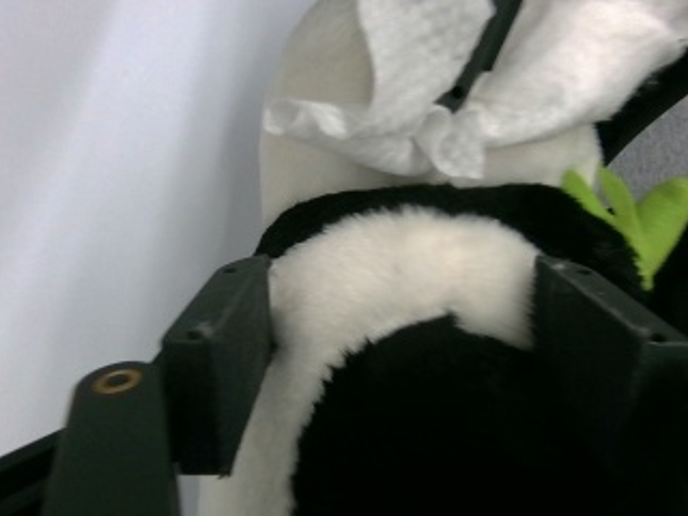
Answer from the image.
### Straight-line distance, pixel <362, 142> to pixel <674, 463> (inches)? A rough figure will do. Digits only.
4

### How far are pixel <570, 89> and pixel <661, 222> from each other (inches)? A rough figure will do. Digits only.
2

### Estimate the camera's range to pixel <661, 222>. Answer in inches. A rough figure will do. Digits only.
6

